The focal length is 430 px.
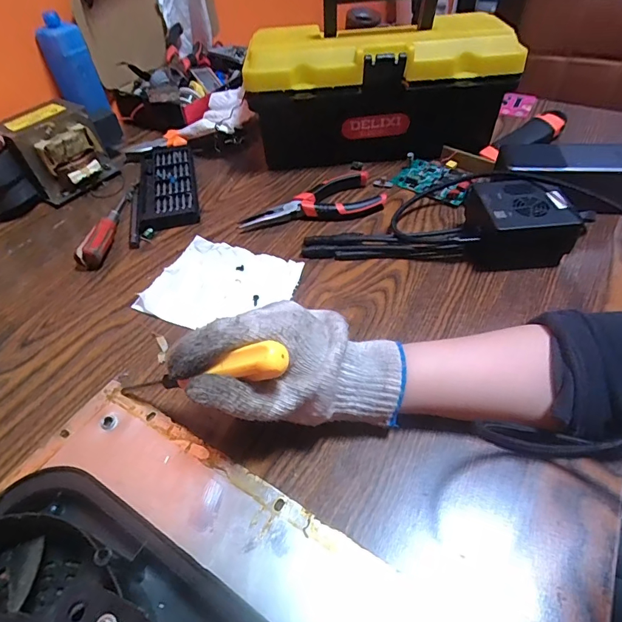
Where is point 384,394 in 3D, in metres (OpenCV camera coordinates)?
(0.047, 0.054, 0.275)

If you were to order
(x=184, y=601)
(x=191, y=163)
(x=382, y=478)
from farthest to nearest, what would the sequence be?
(x=191, y=163) > (x=382, y=478) > (x=184, y=601)

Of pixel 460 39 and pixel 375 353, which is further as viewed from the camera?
pixel 460 39

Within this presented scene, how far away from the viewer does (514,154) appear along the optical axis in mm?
444

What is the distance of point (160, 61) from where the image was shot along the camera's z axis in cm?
64.9

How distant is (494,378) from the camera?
272 mm

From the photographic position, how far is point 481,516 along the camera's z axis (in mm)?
260

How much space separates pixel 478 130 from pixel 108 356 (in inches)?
18.42

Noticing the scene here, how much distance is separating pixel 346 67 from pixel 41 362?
0.40m

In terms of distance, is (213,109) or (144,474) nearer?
(144,474)

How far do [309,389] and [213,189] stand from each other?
1.104ft

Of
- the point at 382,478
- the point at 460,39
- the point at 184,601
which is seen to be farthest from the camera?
the point at 460,39

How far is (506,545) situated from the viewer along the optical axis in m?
0.25

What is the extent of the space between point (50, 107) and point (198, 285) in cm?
29.9

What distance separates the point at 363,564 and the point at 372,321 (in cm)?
18.4

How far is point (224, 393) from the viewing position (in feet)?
0.79

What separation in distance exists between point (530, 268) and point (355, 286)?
162mm

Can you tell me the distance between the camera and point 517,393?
10.54 inches

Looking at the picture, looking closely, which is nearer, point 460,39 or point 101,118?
point 460,39

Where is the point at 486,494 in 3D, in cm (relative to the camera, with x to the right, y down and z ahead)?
(11.0, 11.5, 26.8)

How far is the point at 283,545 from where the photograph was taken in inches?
9.91

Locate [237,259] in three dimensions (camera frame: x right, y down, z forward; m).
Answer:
(-0.072, -0.051, 0.420)

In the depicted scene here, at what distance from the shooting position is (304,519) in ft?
0.86
